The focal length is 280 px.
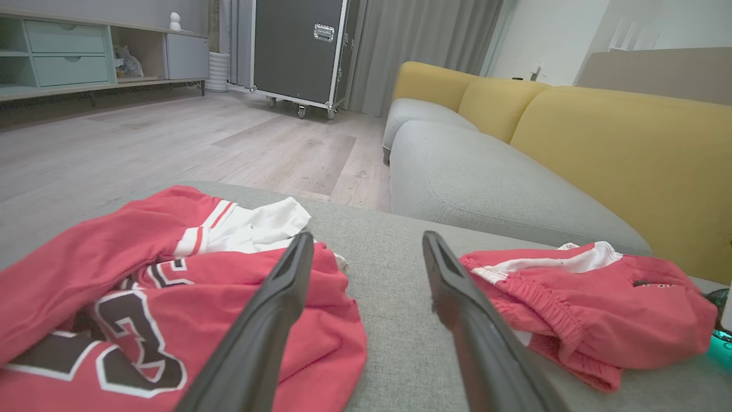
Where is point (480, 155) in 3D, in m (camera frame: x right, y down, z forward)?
(0.362, -0.201, 0.884)

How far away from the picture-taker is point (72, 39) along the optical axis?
1.29 meters

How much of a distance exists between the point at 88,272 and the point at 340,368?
14.7 cm

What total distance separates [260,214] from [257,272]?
0.409 ft

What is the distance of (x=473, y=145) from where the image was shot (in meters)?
1.01

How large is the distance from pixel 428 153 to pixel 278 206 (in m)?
0.68

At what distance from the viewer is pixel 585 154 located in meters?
0.96

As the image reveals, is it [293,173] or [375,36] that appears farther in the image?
[375,36]

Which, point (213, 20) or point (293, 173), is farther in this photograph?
point (213, 20)

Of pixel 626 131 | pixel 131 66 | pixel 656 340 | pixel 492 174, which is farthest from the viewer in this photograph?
pixel 131 66

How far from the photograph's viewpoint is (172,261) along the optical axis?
16.9 cm

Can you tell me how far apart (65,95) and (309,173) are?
1.73m

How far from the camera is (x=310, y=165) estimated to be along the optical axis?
1.52m

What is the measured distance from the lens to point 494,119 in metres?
1.71

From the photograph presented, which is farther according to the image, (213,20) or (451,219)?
(213,20)

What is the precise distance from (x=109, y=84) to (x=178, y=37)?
2.264 ft

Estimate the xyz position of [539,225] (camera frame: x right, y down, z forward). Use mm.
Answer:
(361, 14, 576)

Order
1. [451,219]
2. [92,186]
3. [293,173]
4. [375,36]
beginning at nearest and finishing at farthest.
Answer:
[451,219], [92,186], [293,173], [375,36]

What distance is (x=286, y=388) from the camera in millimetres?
143

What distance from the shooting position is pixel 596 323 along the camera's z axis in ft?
0.58

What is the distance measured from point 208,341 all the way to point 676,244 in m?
0.93

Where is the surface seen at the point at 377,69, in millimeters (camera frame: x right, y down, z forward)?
(127, -1717, 3193)

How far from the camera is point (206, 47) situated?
2.26m
